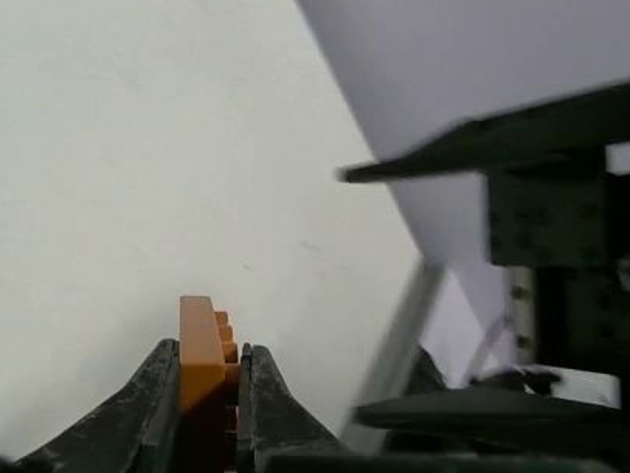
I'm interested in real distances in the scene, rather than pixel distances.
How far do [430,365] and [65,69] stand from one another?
1.643 feet

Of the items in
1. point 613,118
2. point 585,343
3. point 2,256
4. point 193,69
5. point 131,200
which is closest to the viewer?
point 613,118

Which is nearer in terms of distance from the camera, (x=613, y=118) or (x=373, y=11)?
(x=613, y=118)

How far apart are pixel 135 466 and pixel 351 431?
19.61 inches

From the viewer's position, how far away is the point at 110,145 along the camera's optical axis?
403 mm

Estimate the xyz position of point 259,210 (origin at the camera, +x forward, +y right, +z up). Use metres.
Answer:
(0.530, -0.048, 0.022)

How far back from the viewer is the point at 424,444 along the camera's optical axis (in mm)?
524

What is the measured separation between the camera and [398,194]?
0.835m

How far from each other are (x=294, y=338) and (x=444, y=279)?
14.72 inches

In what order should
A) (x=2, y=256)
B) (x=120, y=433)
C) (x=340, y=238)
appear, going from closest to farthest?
(x=120, y=433), (x=2, y=256), (x=340, y=238)

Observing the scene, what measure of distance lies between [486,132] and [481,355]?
720 mm

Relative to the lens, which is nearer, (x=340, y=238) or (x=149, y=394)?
(x=149, y=394)

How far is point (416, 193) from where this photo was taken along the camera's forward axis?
82.9 cm

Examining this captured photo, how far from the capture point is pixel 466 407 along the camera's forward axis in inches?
8.37

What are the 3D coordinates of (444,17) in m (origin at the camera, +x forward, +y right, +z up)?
(0.723, 0.142, 0.243)

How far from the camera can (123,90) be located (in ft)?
1.408

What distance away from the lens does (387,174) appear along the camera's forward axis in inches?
8.43

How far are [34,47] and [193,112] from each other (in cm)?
14.3

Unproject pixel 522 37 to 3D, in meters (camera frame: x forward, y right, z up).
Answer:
(0.711, 0.222, 0.214)

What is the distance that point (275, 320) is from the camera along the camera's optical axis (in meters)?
0.503

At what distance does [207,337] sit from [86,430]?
0.174ft

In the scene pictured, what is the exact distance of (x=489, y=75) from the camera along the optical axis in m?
0.737
